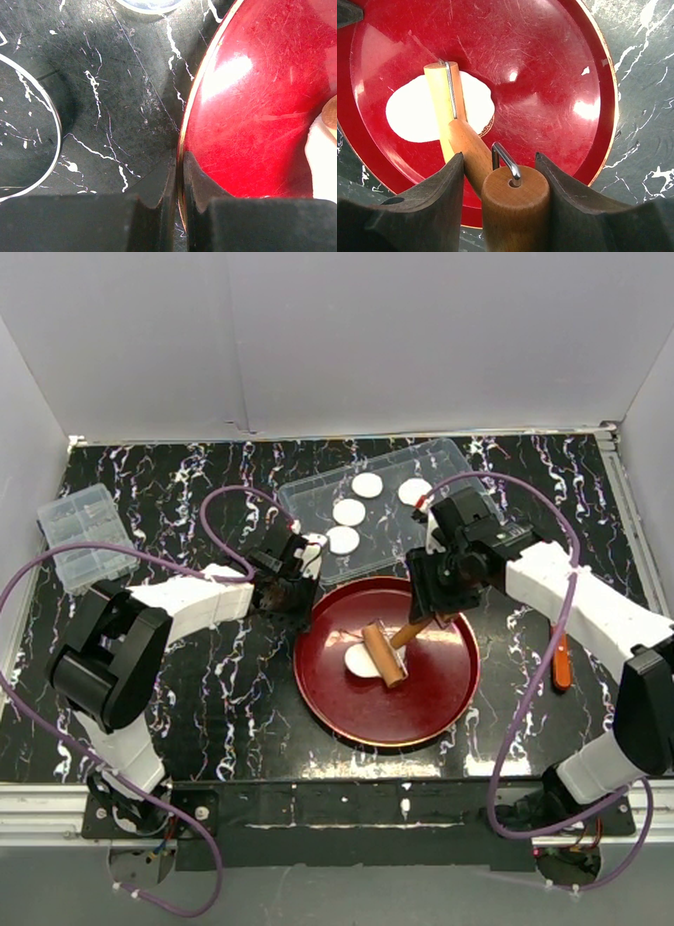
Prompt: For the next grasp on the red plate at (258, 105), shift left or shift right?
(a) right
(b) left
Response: (a)

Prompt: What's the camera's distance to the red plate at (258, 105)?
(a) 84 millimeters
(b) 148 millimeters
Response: (b)

